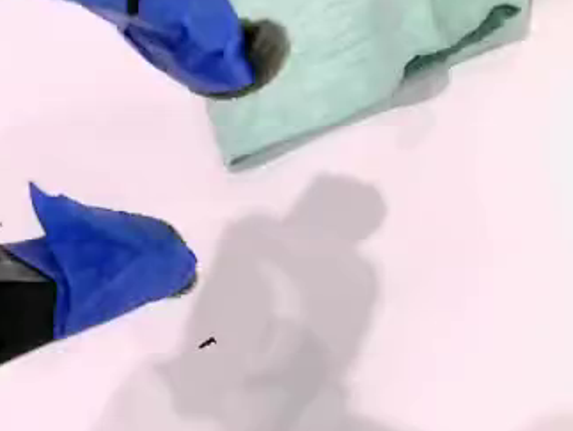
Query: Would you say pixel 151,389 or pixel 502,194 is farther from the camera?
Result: Pixel 151,389.
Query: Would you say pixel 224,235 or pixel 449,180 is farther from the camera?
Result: Pixel 224,235.
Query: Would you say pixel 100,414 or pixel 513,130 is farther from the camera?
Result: Pixel 100,414.
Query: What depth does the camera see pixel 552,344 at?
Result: Its depth is about 12.6 cm.
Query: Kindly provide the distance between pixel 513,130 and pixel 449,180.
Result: My estimate is 1.4 cm.
